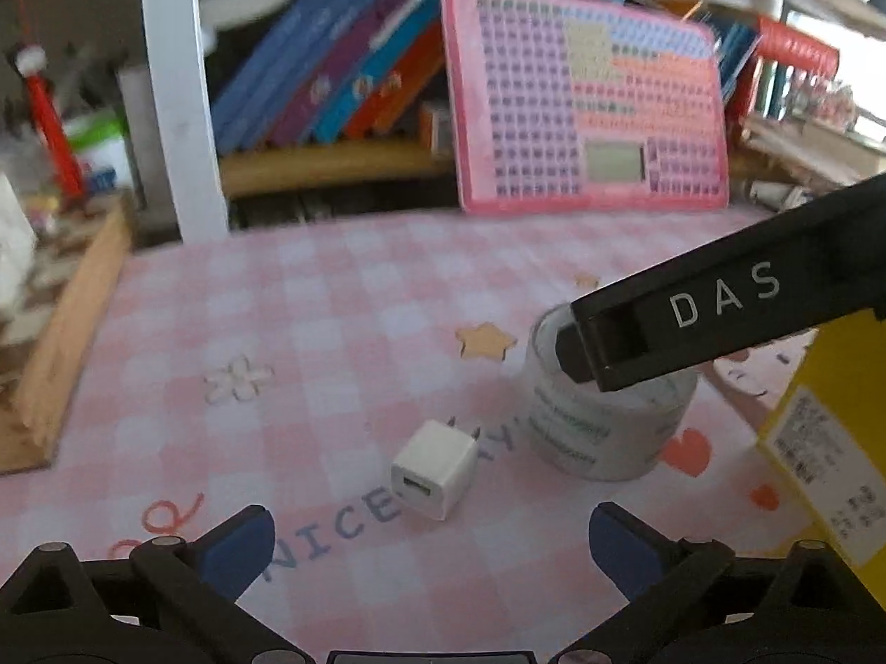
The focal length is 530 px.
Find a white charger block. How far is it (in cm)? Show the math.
Position in the image: (433, 468)
Opposite edges: (410, 507), (459, 429)
Size in pixels = sqrt((459 - 410)^2 + (507 - 429)^2) = 92 px
True size: about 3.8 cm
Depth = focal length * true size / size in pixels = 530 * 3.8 / 92 = 21.9 cm
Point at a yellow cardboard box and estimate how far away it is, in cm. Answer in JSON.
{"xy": [877, 496], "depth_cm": 16.8}
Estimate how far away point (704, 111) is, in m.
0.45
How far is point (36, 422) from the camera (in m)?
0.21
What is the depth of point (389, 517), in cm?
21.3
